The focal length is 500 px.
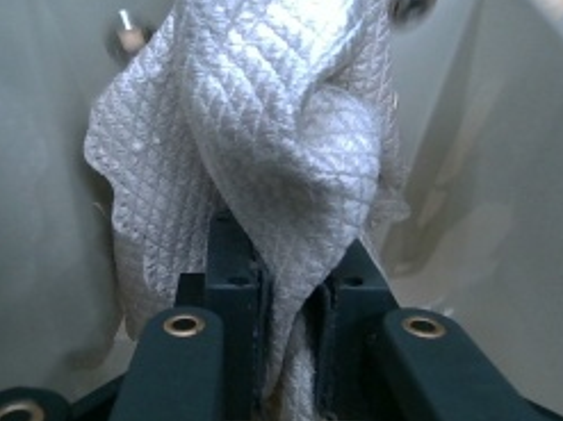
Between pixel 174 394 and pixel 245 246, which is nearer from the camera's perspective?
pixel 174 394

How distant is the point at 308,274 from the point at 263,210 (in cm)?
1.3

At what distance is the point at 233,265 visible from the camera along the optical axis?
0.268 feet

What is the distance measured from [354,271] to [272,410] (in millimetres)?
28

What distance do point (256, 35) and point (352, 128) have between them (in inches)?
0.84

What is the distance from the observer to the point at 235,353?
78 millimetres

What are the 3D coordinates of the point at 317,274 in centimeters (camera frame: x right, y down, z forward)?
(0.6, 1.0, 8.2)

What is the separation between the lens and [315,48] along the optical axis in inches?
3.14

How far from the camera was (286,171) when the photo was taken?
7.8 cm

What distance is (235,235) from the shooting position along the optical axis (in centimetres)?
9.2

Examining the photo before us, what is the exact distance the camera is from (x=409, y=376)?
6.4 centimetres

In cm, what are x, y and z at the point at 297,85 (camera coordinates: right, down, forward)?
(0.2, -1.9, 7.8)

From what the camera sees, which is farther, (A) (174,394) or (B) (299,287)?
(B) (299,287)

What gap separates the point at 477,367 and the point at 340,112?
4.3 cm

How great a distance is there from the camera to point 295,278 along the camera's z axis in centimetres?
8.2

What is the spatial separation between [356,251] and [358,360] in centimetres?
1.9

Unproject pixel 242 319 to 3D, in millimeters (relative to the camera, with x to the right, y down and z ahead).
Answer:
(-6, 17, 77)

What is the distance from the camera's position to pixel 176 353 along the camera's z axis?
0.209 ft

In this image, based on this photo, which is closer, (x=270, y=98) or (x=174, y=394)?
(x=174, y=394)

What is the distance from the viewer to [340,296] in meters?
0.078
